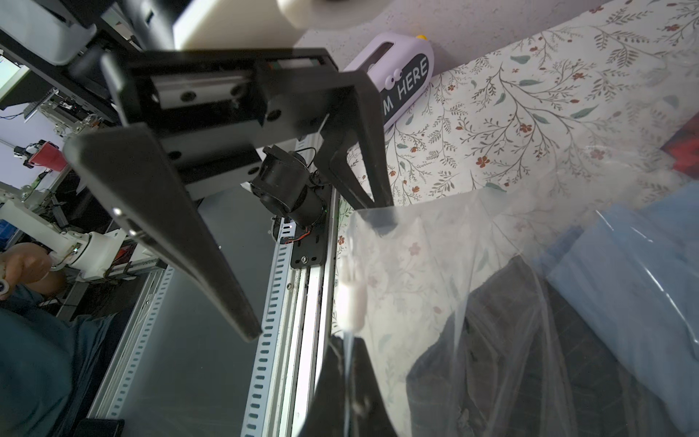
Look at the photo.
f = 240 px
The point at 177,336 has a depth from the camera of 0.512 m.
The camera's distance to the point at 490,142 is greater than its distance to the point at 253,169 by 0.254 m.
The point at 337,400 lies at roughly 0.066 m from the camera.
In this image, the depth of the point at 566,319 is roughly 0.257 m.
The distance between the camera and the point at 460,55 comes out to 0.530 m.
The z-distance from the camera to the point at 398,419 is 0.272 m.
